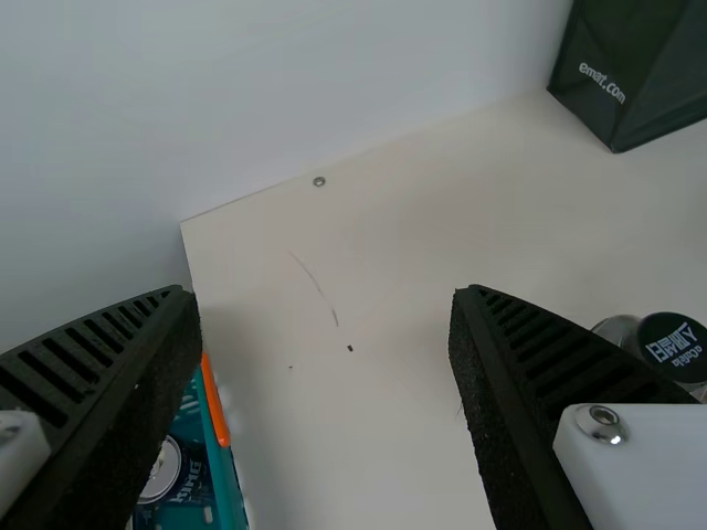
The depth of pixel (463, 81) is 493 millimetres.
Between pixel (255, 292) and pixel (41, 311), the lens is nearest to pixel (255, 292).
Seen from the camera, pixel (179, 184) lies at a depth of 461 millimetres.
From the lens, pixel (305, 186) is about 508 millimetres away.
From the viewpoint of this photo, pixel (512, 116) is 526 millimetres away.
